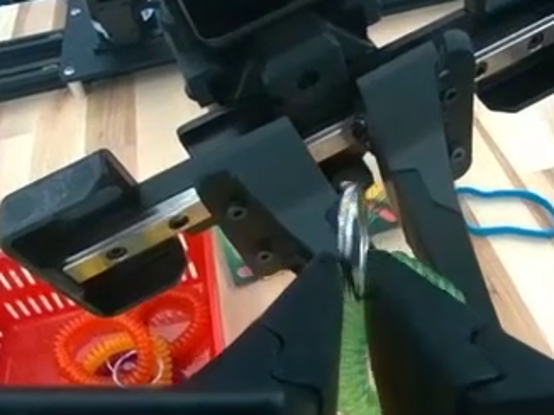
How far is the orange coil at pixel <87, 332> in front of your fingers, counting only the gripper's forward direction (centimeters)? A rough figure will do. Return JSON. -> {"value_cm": 15}
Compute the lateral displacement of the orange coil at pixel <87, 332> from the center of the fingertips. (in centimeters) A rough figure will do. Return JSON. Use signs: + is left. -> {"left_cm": 13}
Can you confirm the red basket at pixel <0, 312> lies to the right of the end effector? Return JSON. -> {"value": false}
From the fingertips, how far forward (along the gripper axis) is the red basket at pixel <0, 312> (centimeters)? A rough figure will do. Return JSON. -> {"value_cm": 19}
